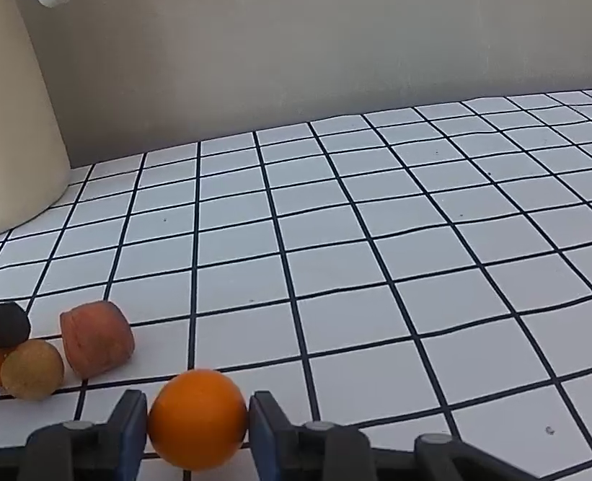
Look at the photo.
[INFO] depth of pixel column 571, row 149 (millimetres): 354
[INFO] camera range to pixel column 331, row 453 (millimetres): 87
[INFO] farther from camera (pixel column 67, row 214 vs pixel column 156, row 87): pixel column 156, row 87
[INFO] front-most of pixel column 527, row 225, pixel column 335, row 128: pixel column 527, row 225
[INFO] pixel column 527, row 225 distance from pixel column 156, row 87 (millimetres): 321
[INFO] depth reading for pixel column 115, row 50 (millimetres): 422
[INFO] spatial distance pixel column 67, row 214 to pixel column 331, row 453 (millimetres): 322
